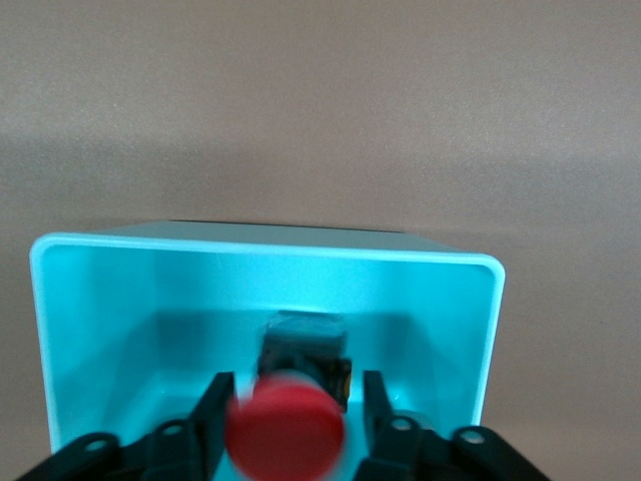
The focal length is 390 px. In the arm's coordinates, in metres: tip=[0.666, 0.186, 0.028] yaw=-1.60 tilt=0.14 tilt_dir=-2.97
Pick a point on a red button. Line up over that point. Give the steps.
Red button: at (285, 433)
Going straight down, the gripper lands at: (299, 391)
Error right in the image ~ -0.002 m
Error up in the image ~ 0.012 m, ignoring height (the point only appears below the landing spot because of the viewpoint)
Image right, in the arm's axes = (cos(yaw), sin(yaw)) = (cos(-1.60), sin(-1.60)) = (-0.029, -1.000)
Image up, in the arm's axes = (-sin(yaw), cos(yaw)) = (1.000, -0.029)
Move = error right * image right + error up * image up = -0.002 * (-0.029, -1.000) + 0.012 * (1.000, -0.029) = (0.012, 0.002) m
Target = tip + move = (0.666, 0.186) + (0.012, 0.002) = (0.678, 0.188) m
Length of the move = sqrt(0.012**2 + 0.002**2) = 0.012 m
Lined up before moving (within 0.02 m)? 0.012 < 0.02, so yes
